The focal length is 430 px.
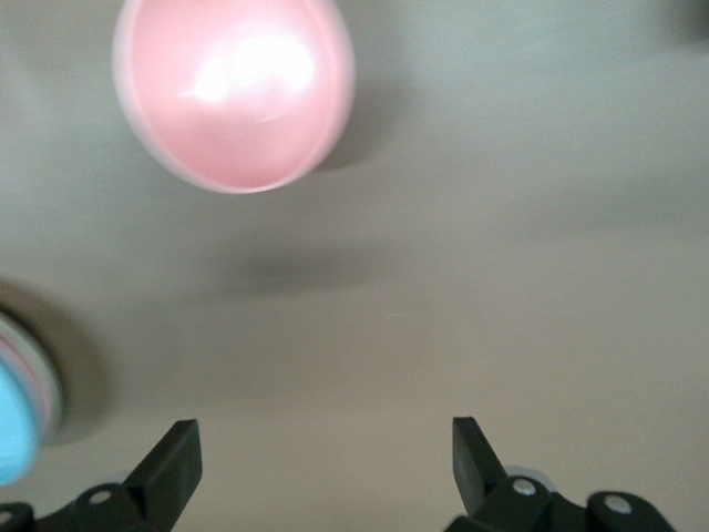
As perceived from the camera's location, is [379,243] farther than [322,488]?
No

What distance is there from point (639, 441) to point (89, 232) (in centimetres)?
53.9

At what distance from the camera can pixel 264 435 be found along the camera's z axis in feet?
1.446

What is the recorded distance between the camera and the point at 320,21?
271 mm

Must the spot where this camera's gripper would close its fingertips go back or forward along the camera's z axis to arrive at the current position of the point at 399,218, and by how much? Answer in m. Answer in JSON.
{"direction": "forward", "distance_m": 0.179}

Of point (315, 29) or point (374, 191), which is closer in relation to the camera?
point (315, 29)

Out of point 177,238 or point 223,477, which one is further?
point 223,477

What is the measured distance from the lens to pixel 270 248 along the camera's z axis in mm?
362

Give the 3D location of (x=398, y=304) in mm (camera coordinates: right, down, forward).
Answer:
(35, 31, 371)

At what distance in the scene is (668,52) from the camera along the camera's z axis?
28.3 centimetres

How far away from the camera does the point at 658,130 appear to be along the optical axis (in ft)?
0.990

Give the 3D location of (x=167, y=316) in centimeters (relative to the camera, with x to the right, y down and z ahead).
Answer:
(-17.5, 4.5, 39.5)

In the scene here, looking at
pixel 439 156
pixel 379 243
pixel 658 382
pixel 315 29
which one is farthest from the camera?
pixel 658 382

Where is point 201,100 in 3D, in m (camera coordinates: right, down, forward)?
(-0.112, -0.120, 0.306)

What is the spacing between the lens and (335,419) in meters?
0.425

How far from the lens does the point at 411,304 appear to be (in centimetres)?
37.0

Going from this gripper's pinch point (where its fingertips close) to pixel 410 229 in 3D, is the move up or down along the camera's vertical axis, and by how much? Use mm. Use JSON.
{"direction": "up", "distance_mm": 90}

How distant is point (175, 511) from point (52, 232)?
33.9 cm

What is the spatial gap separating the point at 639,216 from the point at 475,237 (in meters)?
0.124

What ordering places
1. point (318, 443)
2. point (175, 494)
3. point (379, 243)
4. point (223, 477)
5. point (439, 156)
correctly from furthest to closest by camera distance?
1. point (223, 477)
2. point (318, 443)
3. point (379, 243)
4. point (439, 156)
5. point (175, 494)

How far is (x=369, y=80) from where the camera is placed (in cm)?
30.5

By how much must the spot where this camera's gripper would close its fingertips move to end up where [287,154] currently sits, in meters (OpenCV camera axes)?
(-0.039, -0.140, 0.141)

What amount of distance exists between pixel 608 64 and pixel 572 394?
27.4 centimetres

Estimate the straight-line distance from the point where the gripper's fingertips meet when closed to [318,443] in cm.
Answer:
30.2

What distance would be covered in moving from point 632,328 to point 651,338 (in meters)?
0.021

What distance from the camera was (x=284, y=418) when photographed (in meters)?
0.430

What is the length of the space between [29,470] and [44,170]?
359mm
